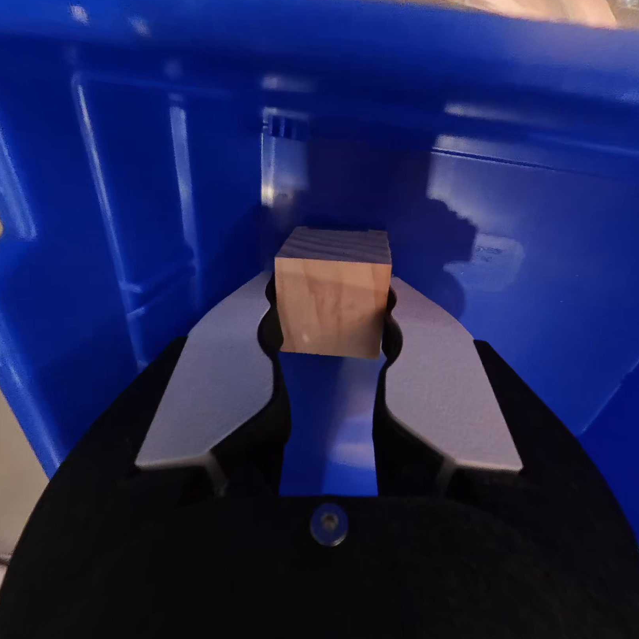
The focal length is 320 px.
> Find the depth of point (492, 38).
25 millimeters
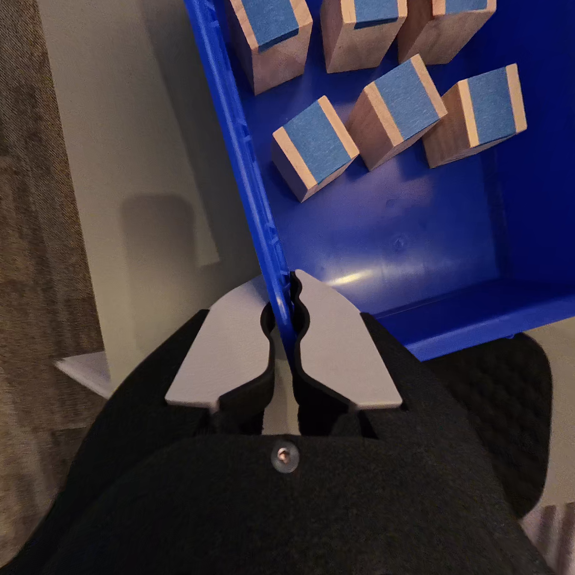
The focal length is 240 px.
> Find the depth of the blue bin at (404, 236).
190 millimeters
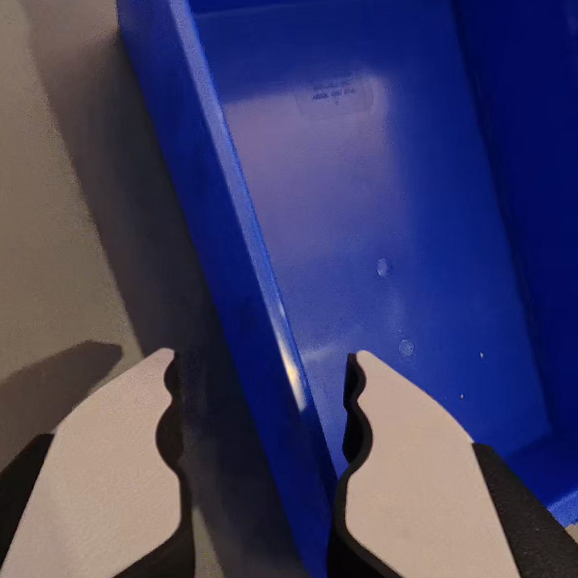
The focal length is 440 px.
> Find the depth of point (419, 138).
267 millimeters
